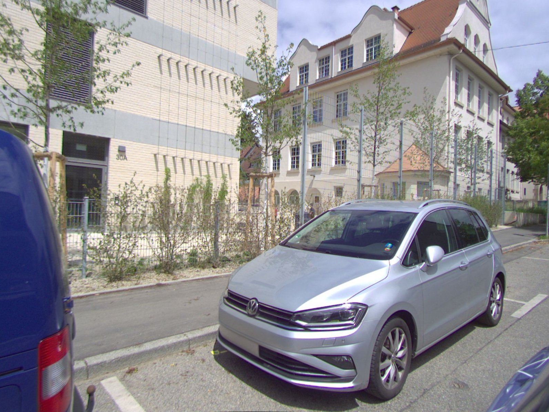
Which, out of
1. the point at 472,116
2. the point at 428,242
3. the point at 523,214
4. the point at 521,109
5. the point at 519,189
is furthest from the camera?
the point at 519,189

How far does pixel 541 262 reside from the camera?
9364 millimetres

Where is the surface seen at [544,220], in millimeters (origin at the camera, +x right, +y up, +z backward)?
(18885, -956, -23763)

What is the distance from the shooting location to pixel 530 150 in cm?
3414

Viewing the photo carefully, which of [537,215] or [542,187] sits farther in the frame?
[542,187]

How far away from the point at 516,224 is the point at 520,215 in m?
0.57

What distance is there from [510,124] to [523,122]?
404 inches

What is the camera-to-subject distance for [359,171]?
28764 mm

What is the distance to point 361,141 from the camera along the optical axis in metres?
28.7

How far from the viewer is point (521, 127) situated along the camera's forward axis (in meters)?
34.0

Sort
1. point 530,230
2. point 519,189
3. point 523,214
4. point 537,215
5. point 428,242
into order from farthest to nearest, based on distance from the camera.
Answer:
point 519,189 → point 537,215 → point 523,214 → point 530,230 → point 428,242

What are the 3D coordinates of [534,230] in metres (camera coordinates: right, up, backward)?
(13.02, -1.16, -16.97)

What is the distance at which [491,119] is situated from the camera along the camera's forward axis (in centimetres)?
2867

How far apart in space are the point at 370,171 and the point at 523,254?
17745mm

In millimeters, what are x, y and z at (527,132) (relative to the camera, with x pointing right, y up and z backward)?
(25610, 6946, -34103)

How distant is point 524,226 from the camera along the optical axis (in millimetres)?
19450

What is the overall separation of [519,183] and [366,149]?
32.9 metres

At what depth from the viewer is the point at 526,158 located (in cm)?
3506

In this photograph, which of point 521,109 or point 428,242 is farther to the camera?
point 521,109

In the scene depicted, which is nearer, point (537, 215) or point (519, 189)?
point (537, 215)

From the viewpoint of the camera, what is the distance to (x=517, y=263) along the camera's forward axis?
30.1 feet

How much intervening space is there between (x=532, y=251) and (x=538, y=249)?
68 cm

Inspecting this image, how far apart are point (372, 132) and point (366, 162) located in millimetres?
2500
